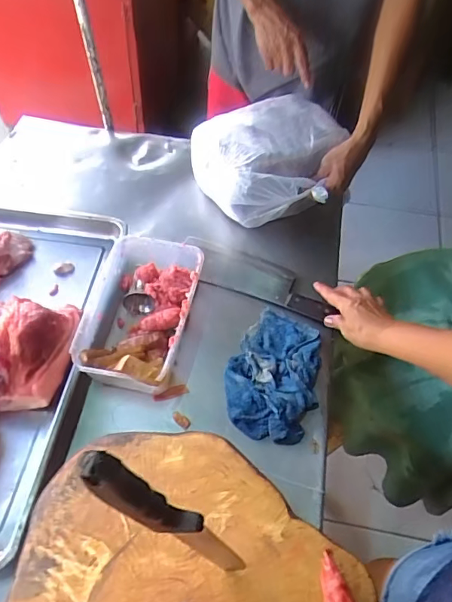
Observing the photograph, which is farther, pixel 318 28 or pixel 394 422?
pixel 318 28

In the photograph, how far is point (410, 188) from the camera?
2.016 meters

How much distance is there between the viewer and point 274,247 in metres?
0.889

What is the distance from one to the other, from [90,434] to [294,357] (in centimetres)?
33.8

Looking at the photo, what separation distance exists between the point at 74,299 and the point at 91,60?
519mm

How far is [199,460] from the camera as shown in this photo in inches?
23.60

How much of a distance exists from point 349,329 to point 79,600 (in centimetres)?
48.4

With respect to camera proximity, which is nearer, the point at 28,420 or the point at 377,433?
the point at 28,420

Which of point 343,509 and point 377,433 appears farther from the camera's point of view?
point 343,509

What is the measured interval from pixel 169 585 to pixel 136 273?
481mm

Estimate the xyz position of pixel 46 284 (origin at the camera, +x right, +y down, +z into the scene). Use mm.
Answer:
(-322, -30, 843)

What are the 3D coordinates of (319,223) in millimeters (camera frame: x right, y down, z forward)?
(184, -154, 931)

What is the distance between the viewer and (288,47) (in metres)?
0.949

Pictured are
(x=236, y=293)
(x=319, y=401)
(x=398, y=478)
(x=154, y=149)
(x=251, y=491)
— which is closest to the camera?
(x=251, y=491)

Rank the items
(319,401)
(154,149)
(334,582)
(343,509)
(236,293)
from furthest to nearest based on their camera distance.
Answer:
1. (343,509)
2. (154,149)
3. (236,293)
4. (319,401)
5. (334,582)

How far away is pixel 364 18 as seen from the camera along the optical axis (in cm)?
102.4

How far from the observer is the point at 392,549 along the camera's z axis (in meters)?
1.205

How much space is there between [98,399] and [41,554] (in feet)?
0.756

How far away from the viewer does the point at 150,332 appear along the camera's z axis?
2.499 ft

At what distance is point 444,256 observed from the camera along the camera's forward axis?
3.362ft

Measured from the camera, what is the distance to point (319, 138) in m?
0.875

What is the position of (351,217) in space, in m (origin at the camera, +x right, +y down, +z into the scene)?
(0.521, -0.349, 1.952)

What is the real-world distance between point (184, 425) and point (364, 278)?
0.541 m
